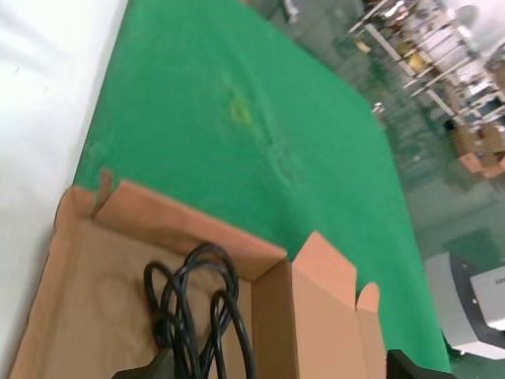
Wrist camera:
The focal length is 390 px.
Report the depth value at the box floor near (x=73, y=306). Answer in cm. Number only. Answer: 26.7
please estimate depth for the point at (x=365, y=231)
Answer in cm. Number only. Answer: 60.2
Distance from camera to the point at (x=80, y=148): does it exceed 17 cm? Answer: yes
closest to cam between the point at (x=394, y=223) and the point at (x=49, y=72)? Answer: point at (x=49, y=72)
is the point at (x=194, y=12) closer than 40 cm to the camera Answer: no
Please determine whether the point at (x=73, y=131) is closer to the camera than the point at (x=465, y=222). Answer: yes
Report the point-to-point distance between the point at (x=394, y=223) and the box floor near (x=73, y=306). Answer in cm. Number only. Answer: 56.3
